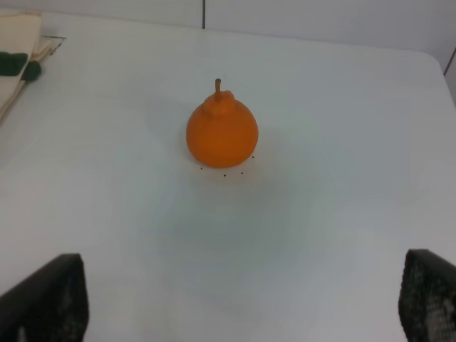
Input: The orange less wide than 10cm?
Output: yep
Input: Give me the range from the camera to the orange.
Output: around 42.6cm
